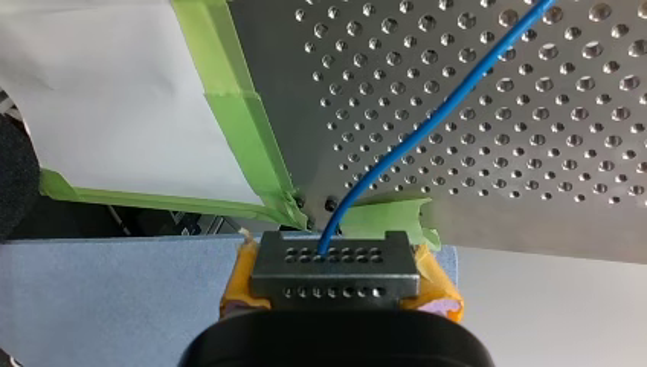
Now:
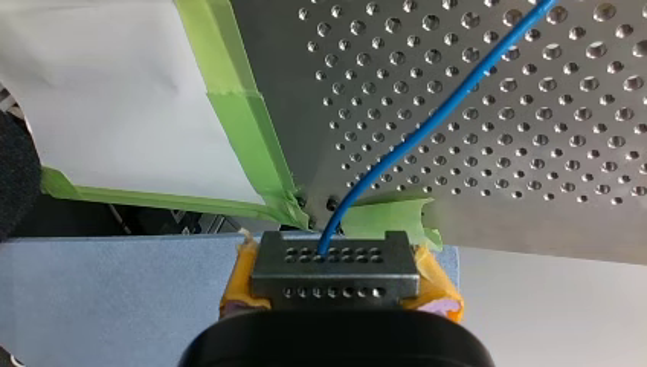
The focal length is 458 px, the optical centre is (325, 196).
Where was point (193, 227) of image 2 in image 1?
[192, 228]
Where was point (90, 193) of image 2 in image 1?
[89, 195]
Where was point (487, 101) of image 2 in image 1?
[484, 101]
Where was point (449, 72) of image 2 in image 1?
[446, 72]
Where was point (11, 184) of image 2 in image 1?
[10, 186]
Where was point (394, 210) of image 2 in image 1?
[393, 210]
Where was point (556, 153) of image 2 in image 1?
[553, 153]
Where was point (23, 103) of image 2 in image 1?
[21, 105]
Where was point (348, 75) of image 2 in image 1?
[345, 76]
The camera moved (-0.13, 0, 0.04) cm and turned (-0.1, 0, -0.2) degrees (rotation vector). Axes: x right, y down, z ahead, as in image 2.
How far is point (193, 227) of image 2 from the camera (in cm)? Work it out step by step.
Match in image 1: (192, 228)
Lens distortion: small
Without the rotation = (192, 228) rotated by (0.1, 0, 0.2) degrees = (192, 227)
Parallax in x = 192 - 193 = -1 px, too small to triangulate
Depth by eye ≈ 90.3 cm
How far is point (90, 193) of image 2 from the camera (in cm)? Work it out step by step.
Match in image 1: (89, 195)
Lens distortion: small
Without the rotation = (89, 195) rotated by (0.1, 0, 0.2) degrees = (89, 193)
Parallax in x = 89 - 90 = -1 px, too small to triangulate
Depth by eye ≈ 50.8 cm
